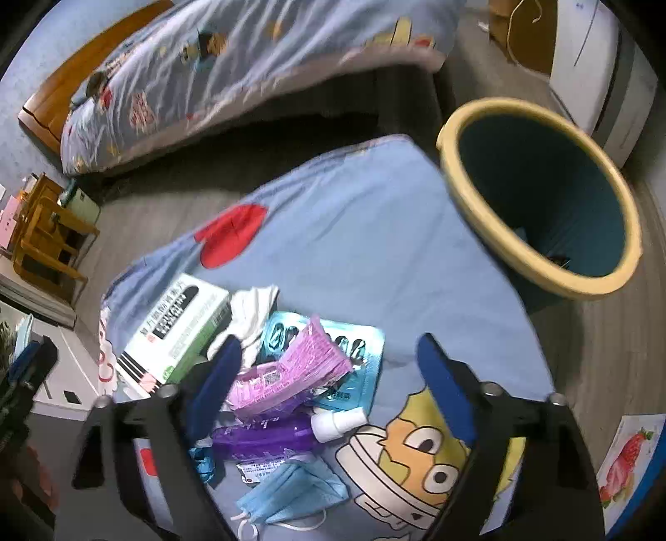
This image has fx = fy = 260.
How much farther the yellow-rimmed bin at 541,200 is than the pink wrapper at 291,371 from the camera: 13 centimeters.
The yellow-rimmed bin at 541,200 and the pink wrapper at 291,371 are 44 centimeters apart.
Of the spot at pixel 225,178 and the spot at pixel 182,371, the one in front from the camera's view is the spot at pixel 182,371.
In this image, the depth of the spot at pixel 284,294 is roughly 22 centimeters.
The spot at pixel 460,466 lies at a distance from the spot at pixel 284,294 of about 21 centimeters.
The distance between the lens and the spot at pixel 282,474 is 13 centimeters.
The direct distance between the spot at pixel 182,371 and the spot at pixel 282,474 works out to 11 centimeters.
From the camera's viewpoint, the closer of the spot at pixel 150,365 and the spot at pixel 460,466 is the spot at pixel 460,466.
